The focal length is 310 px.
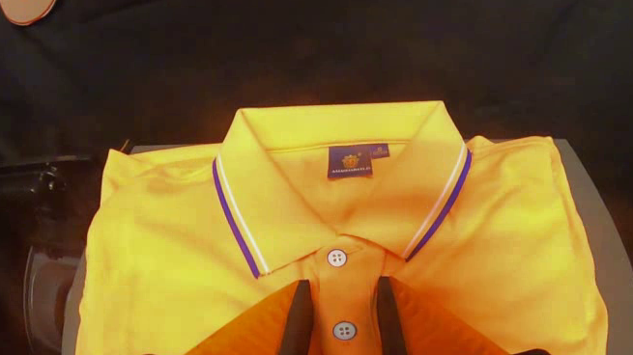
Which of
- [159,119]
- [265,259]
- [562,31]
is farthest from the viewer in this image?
[159,119]

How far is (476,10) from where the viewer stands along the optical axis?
0.434 meters

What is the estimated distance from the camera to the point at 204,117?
65.7 centimetres

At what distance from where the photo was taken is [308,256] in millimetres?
163

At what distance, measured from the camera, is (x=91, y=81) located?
54.9 cm

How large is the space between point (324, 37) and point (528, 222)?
491 millimetres

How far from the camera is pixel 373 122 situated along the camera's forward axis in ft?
0.696

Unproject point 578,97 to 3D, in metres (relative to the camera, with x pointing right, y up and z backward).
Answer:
(0.666, 0.225, -0.557)

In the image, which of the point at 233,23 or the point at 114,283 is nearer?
the point at 114,283

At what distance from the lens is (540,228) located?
0.144m

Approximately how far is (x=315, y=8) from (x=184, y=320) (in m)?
0.529

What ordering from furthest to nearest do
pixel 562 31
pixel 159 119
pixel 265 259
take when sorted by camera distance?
1. pixel 159 119
2. pixel 562 31
3. pixel 265 259

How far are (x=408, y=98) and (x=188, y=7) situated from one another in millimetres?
486

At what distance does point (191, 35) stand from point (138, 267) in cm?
49.9

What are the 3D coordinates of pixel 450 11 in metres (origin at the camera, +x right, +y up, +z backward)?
(0.236, 0.343, -0.444)

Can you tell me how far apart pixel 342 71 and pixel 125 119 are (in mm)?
538

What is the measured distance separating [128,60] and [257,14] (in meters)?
0.302

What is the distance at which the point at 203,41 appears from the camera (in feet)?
1.646

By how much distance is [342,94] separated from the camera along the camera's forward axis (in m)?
0.610

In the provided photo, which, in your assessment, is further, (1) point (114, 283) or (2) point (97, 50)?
(2) point (97, 50)

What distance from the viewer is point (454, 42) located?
0.497 meters

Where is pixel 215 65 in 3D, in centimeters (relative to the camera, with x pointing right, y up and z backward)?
(-20.2, 24.6, -54.6)

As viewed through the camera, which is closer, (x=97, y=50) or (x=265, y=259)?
(x=265, y=259)
